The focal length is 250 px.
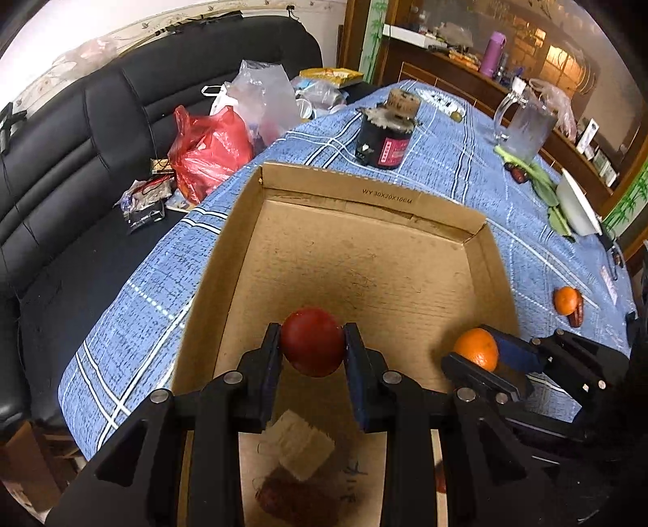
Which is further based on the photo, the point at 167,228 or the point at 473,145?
the point at 167,228

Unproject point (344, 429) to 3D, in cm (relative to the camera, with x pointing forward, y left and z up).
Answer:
(11.9, -1.8, -9.3)

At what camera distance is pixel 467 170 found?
0.912 feet

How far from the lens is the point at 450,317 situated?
167mm

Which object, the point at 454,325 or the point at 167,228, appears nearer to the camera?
the point at 454,325

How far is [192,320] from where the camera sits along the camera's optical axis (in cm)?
11.0

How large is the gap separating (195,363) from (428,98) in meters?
0.586

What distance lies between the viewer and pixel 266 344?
9.9cm

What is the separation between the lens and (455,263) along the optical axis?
0.640ft

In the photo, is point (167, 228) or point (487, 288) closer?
point (487, 288)

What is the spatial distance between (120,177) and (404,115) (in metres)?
0.834

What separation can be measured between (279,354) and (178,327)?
7.7cm

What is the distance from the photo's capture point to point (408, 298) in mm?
170

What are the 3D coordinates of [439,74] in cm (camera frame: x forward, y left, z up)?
(70.7, -52.9, 79.0)

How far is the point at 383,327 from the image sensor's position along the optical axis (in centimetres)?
15.6

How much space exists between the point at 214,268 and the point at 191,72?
0.904 metres

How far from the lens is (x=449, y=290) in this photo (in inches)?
7.07
